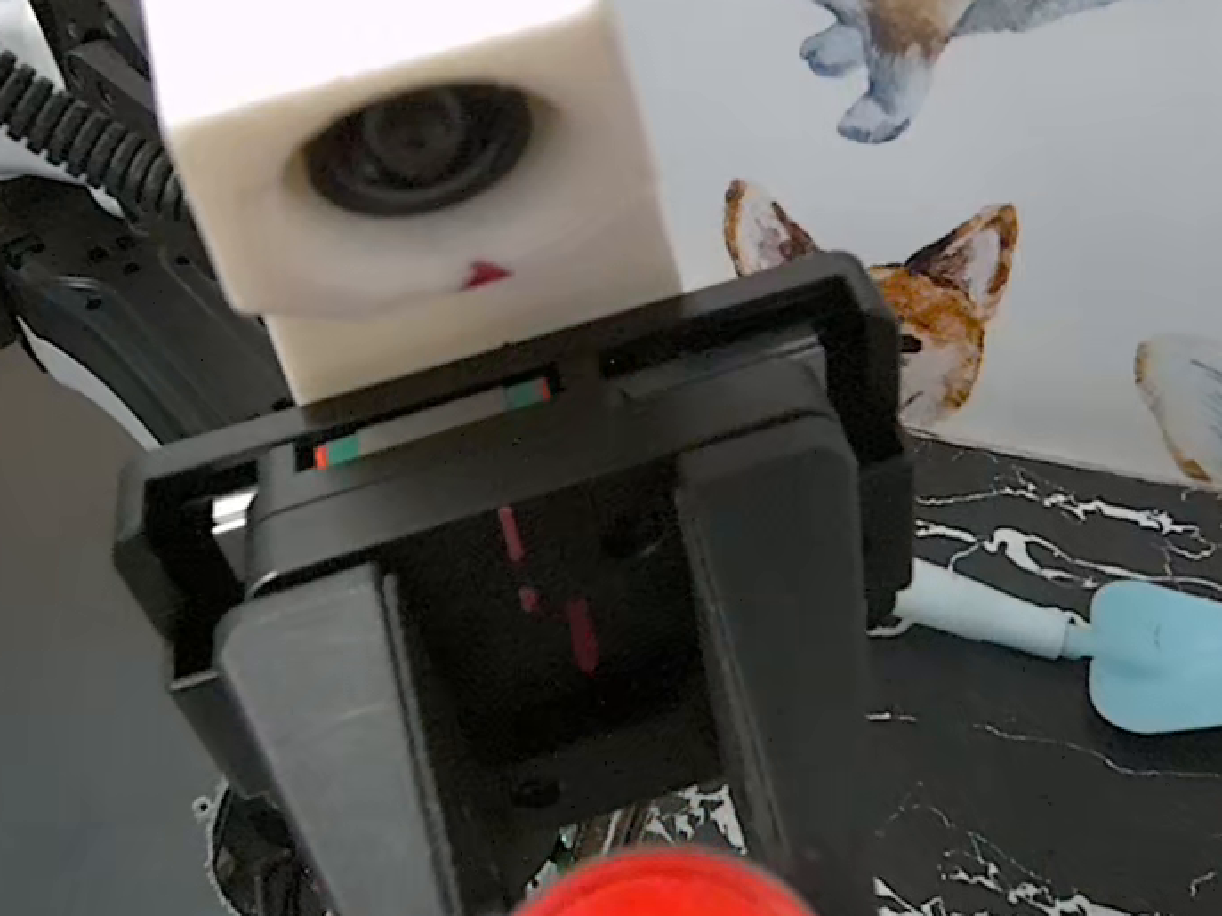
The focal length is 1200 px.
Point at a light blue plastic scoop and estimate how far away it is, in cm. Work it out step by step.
Pixel: (1189, 658)
Edges: (1100, 714), (1134, 581)
Size in the image = sqrt((1134 - 1100)**2 + (714 - 581)**2) = 137 px
True size ~ 5.7 cm
Depth = focal length * true size / size in the image = 1200 * 5.7 / 137 = 49.9 cm
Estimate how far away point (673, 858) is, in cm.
9.7
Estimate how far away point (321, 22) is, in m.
0.075
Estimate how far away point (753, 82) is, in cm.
57.5
